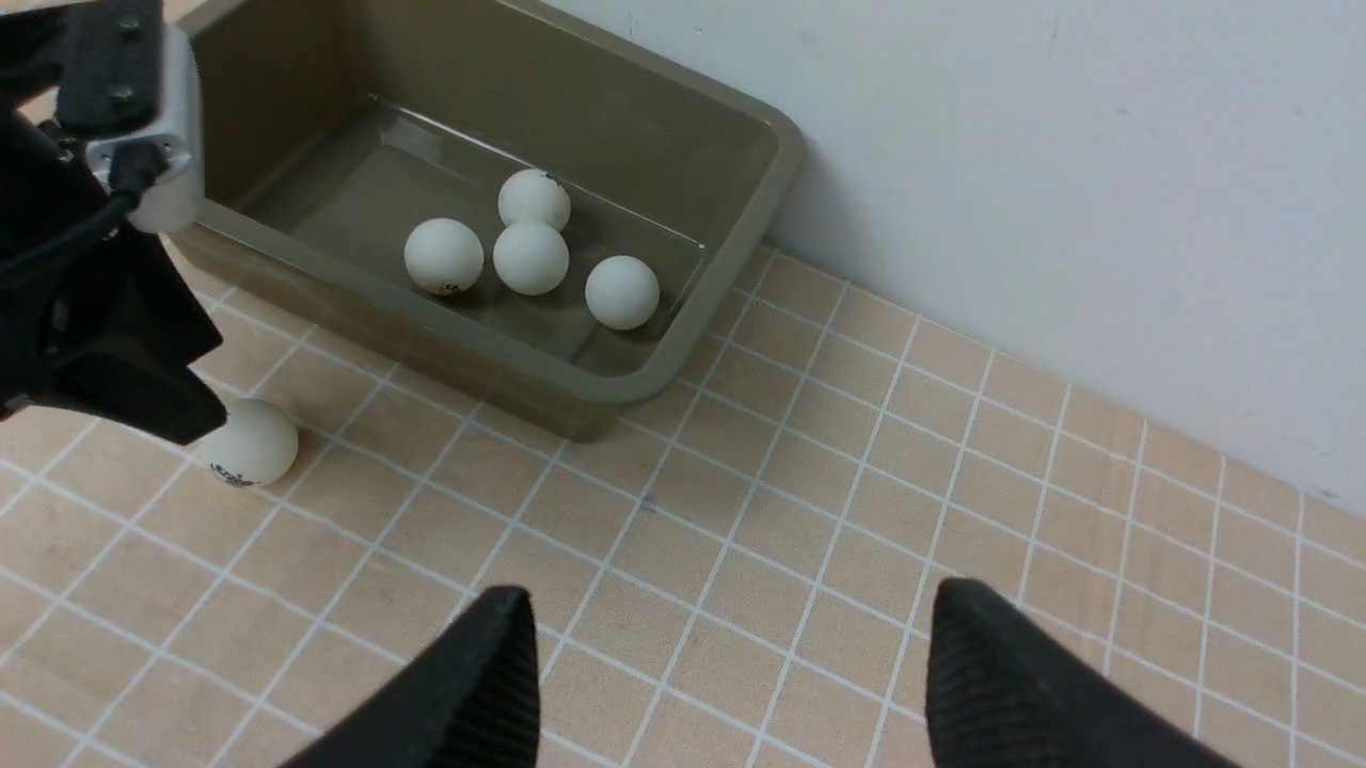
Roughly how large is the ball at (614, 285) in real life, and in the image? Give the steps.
True size ~ 3.9 cm
Endpoints: (596, 267), (648, 319)
Size in the image = sqrt((648 - 596)**2 + (319 - 267)**2) = 74 px
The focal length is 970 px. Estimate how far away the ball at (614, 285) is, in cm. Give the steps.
Depth = focal length * true size / size in the image = 970 * 3.9 / 74 = 51.1 cm
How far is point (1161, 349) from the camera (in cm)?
54.6
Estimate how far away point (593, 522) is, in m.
0.468
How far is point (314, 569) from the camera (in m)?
0.430
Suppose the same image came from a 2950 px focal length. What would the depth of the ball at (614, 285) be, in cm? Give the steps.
Depth = focal length * true size / size in the image = 2950 * 3.9 / 74 = 155.5 cm
